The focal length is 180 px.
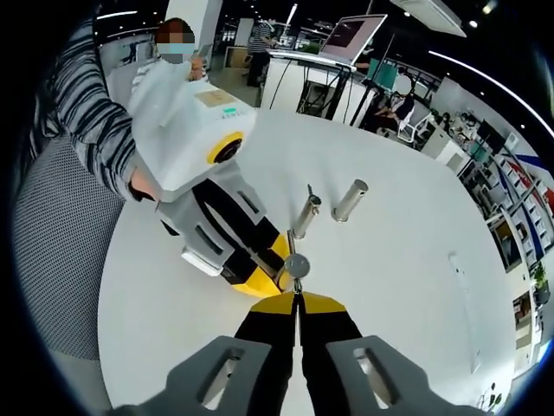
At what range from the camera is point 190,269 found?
0.163m

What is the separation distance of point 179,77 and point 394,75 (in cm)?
178.1

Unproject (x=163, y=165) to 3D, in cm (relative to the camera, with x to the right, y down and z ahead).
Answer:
(-6.8, -2.5, 8.0)

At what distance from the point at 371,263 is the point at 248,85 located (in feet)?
11.788

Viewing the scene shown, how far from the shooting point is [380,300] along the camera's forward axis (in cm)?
18.7

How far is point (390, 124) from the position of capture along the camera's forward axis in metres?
1.751

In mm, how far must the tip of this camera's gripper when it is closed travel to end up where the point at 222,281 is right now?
81

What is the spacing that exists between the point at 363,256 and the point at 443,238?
0.254 metres

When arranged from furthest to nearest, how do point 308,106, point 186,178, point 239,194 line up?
point 308,106 → point 239,194 → point 186,178

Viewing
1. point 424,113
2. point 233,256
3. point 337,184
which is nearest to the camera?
point 233,256

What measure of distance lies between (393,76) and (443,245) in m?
1.586

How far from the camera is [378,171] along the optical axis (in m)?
0.368

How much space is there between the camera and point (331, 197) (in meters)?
0.276

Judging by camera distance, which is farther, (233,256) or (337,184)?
(337,184)

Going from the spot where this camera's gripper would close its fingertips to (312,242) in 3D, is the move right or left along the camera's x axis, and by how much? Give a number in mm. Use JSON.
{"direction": "right", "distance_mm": 25}

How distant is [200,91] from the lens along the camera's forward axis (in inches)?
3.01

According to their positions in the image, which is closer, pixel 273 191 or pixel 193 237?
pixel 193 237

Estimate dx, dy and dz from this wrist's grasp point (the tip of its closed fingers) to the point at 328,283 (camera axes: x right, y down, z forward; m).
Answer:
(0.041, 0.018, 0.064)

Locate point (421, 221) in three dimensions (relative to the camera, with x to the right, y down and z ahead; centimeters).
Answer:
(27.5, 1.9, 30.4)

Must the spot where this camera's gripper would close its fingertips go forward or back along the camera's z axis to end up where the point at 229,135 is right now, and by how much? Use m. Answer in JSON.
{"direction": "back", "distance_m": 0.034}

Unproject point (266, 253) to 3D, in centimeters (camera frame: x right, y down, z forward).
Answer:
(-2.0, 3.8, 16.4)

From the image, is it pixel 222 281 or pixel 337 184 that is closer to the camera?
pixel 222 281

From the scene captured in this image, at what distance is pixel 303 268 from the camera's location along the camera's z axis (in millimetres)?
127

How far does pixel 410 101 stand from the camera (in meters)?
1.476

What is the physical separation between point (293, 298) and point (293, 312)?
0.054 ft

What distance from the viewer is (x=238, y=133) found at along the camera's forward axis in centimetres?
9.5

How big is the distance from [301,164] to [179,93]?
0.256 m
